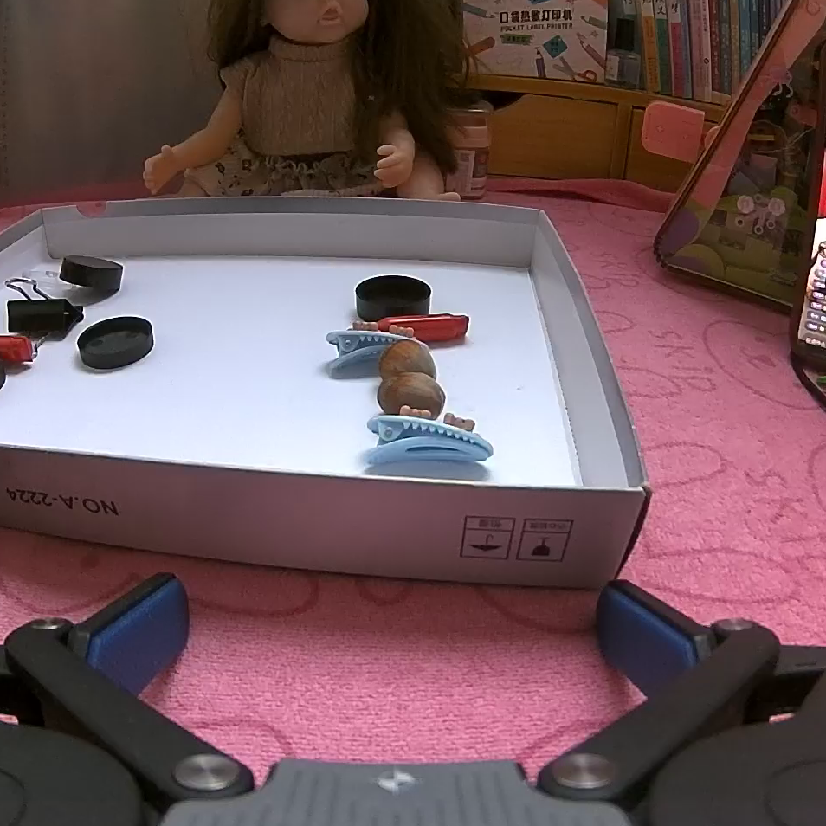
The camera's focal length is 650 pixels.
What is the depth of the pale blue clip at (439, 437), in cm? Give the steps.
Real size ≈ 3.2 cm
Edges: (378, 439), (481, 436)
Apparent size = √((481 − 378)² + (439 − 436)²) = 103 px
Distance from the camera = focal length × real size / apparent size = 650 × 3.2 / 103 = 20.2 cm
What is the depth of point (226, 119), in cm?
41.3
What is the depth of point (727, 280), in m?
0.330
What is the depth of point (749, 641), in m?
0.081
